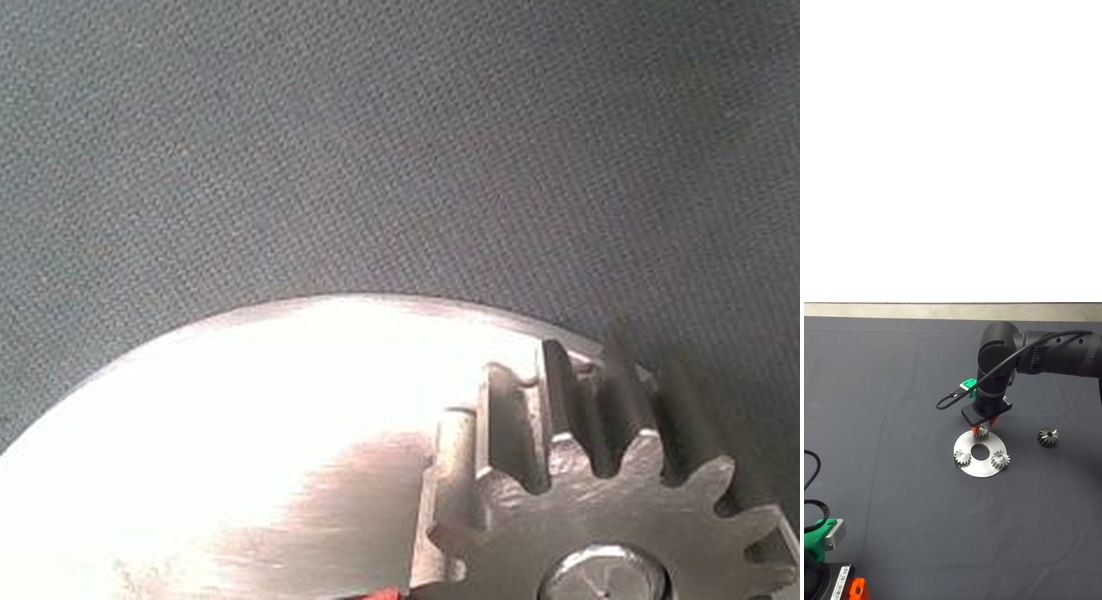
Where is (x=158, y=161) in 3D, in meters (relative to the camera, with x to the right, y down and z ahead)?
(-0.029, -0.017, 0.118)

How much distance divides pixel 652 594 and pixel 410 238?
0.177 ft

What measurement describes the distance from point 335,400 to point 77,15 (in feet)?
0.179

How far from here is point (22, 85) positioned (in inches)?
4.58

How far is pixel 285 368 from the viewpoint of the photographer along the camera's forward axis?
11.9 cm

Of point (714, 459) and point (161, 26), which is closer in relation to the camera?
point (714, 459)

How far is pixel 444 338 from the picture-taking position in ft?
0.381

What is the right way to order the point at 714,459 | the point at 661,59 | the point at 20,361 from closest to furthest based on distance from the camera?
the point at 714,459, the point at 661,59, the point at 20,361

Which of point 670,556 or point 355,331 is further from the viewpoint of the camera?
point 355,331

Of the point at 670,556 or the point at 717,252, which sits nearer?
the point at 670,556

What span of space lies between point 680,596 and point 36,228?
9.1cm

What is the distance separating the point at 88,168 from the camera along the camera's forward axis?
0.119m

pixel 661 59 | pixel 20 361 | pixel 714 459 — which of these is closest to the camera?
pixel 714 459

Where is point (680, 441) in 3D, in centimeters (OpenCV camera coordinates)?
(2.9, 1.5, 9.0)

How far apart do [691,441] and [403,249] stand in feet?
0.154

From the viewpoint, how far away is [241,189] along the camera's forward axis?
11.8cm

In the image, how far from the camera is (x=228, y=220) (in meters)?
0.119

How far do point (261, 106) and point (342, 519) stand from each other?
5.6 centimetres

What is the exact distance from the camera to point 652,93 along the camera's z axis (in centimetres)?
10.9

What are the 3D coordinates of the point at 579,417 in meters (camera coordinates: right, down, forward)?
(0.019, 0.012, 0.093)

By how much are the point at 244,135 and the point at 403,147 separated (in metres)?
0.019

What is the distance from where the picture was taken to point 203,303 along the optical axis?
0.123 m

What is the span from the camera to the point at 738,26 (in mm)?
105
